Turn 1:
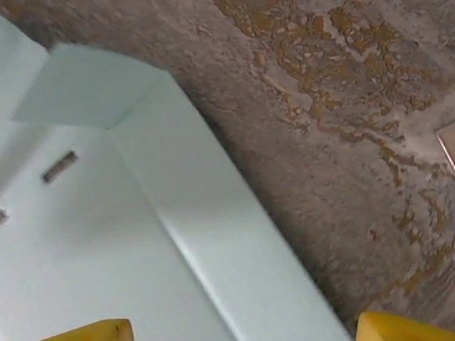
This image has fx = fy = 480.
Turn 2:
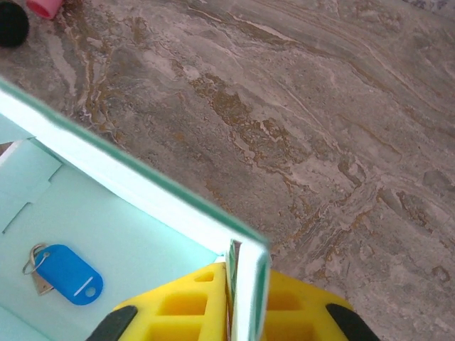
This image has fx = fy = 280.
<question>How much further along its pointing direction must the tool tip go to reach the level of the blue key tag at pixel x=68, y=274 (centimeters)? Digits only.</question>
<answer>7</answer>
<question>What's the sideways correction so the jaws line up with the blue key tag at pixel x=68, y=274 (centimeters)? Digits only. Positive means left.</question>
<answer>11</answer>
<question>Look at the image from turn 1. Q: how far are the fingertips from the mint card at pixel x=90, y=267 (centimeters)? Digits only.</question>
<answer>13</answer>
